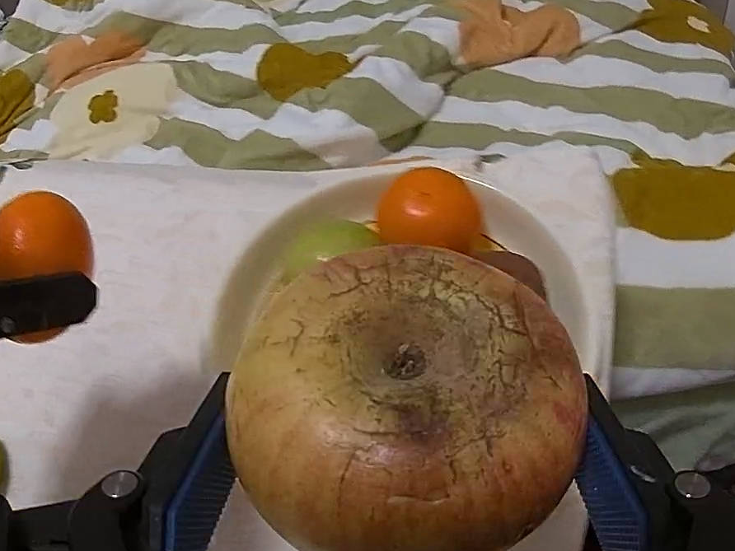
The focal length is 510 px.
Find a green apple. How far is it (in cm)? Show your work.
Location: (320, 241)
Edges: (282, 259), (367, 226)
Size in pixels = √((367 - 282)² + (259 - 226)²) = 91 px
Real size ≈ 4.7 cm
Depth = focal length · real size / size in pixels = 510 · 4.7 / 91 = 26.3 cm
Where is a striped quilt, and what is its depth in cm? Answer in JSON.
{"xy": [78, 81], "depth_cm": 80.5}
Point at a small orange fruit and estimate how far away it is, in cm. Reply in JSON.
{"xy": [37, 234], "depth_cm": 14.4}
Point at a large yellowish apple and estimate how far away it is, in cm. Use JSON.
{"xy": [408, 404], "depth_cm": 7.6}
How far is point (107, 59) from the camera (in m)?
0.845
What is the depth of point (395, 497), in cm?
7.0
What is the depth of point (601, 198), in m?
0.310
